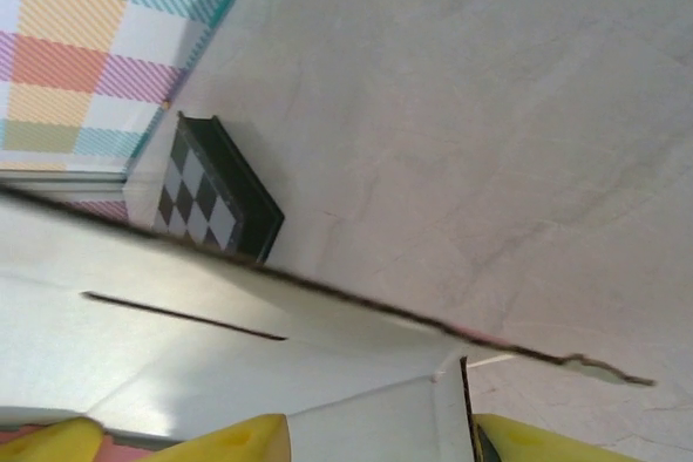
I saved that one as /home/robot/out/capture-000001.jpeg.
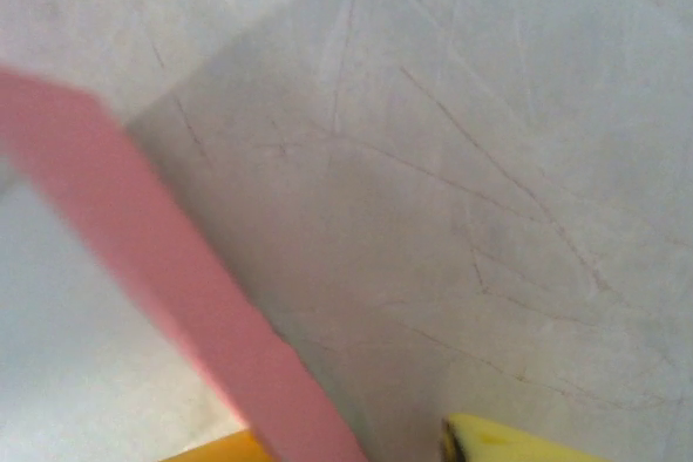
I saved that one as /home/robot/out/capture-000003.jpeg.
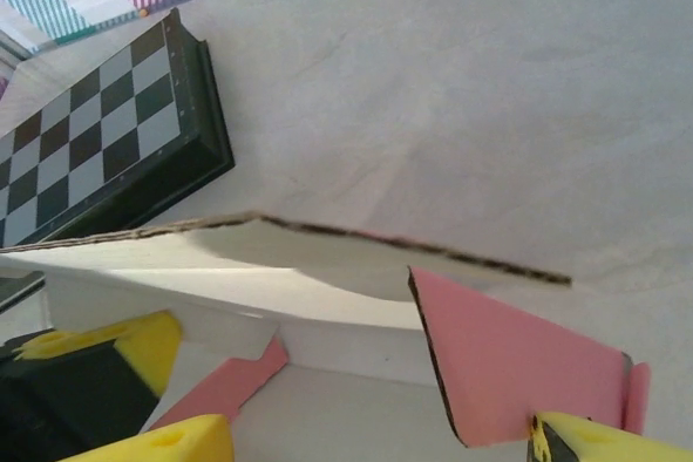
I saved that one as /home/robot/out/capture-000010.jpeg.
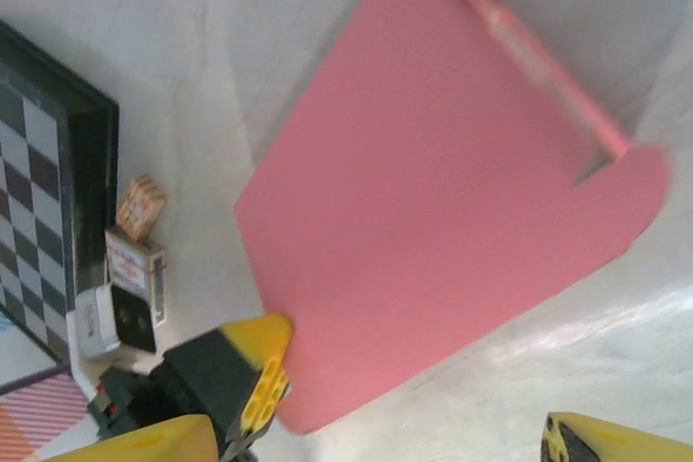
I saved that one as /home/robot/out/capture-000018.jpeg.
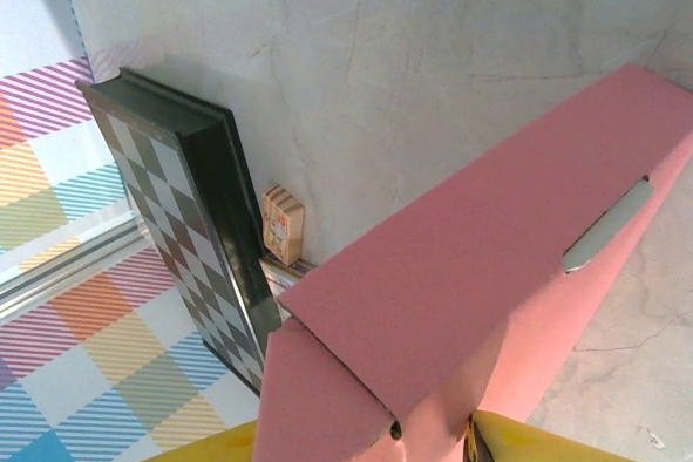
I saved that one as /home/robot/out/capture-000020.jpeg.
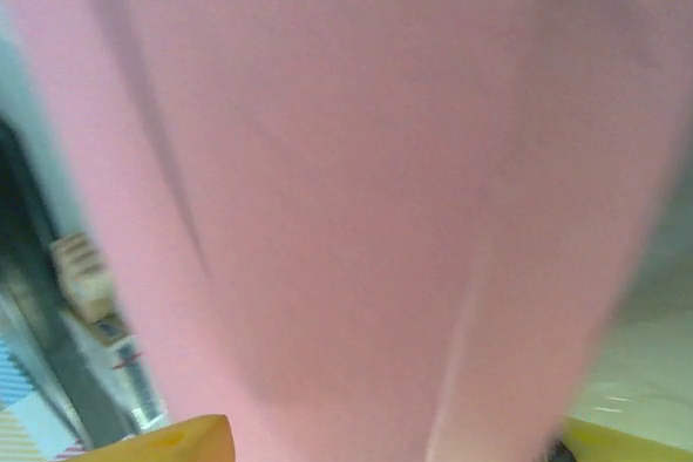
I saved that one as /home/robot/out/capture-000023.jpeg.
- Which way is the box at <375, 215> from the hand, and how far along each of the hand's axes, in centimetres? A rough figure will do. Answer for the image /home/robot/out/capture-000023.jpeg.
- It's 0 cm left, 4 cm up and 3 cm forward.
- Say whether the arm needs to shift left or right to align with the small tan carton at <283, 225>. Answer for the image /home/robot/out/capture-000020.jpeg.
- My answer: left.
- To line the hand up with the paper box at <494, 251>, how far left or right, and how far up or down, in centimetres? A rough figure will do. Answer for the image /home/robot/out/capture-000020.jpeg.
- The offset is 2 cm right and 4 cm up.
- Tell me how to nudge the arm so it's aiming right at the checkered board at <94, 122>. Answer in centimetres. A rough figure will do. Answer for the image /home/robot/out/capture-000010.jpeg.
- Just 25 cm left and 0 cm up.
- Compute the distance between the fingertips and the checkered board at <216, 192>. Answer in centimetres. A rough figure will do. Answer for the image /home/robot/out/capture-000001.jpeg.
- I'd put it at 41 cm.
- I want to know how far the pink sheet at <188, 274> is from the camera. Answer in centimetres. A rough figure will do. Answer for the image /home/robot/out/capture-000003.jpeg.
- It's 8 cm away.
